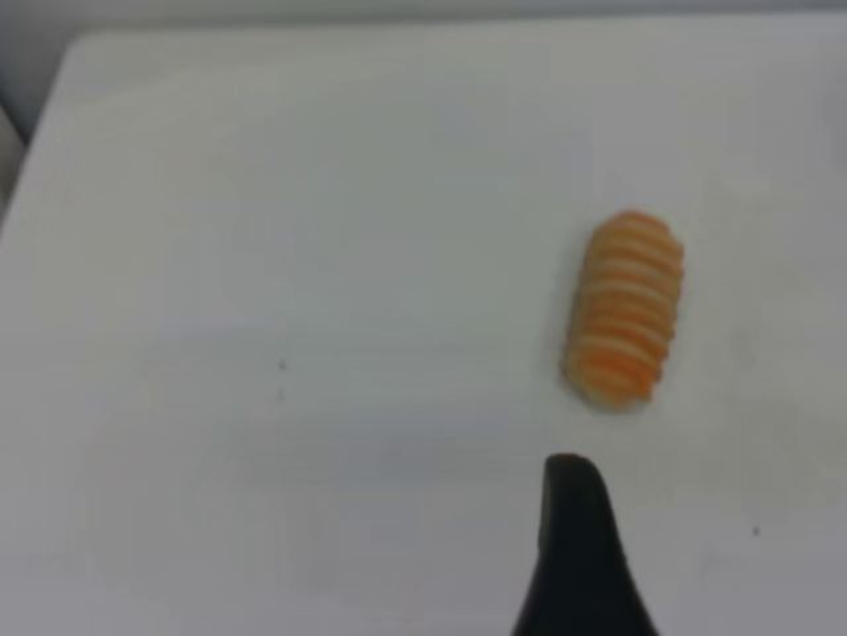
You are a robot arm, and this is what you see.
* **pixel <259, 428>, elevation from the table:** 0.0 centimeters
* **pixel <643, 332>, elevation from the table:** 4.1 centimeters
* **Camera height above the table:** 44.8 centimeters
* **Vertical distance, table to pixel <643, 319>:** 4.1 centimeters
